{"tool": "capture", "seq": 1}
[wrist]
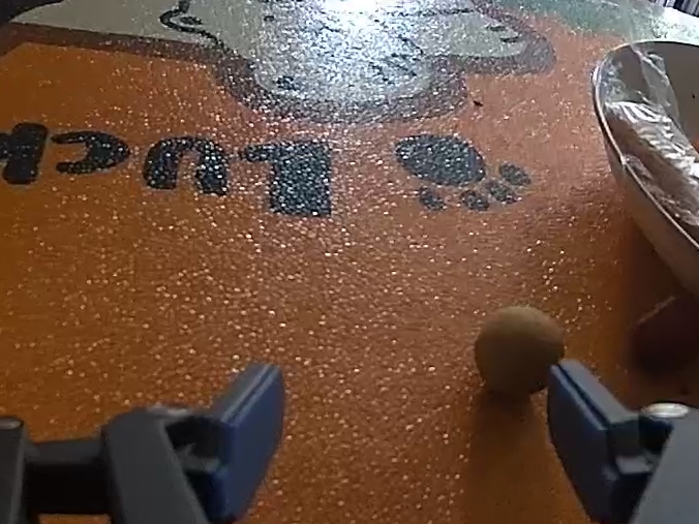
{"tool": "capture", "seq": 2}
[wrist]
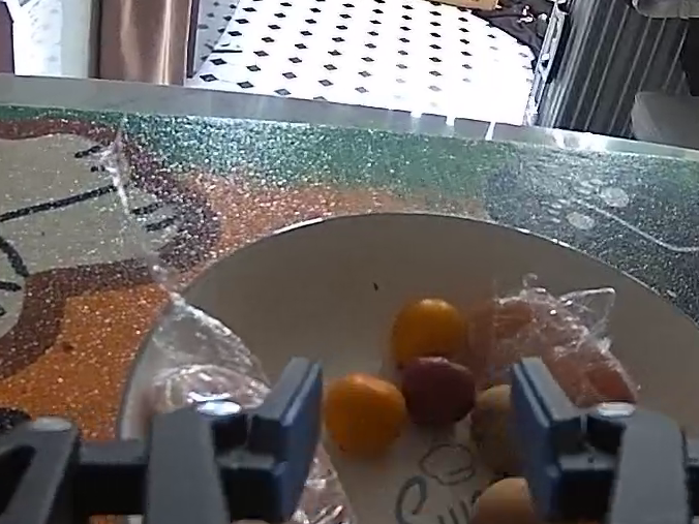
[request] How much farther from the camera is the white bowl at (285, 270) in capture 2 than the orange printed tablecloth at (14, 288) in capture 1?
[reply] 59 millimetres.
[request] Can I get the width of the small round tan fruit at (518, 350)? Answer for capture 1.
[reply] Approximately 25 millimetres.
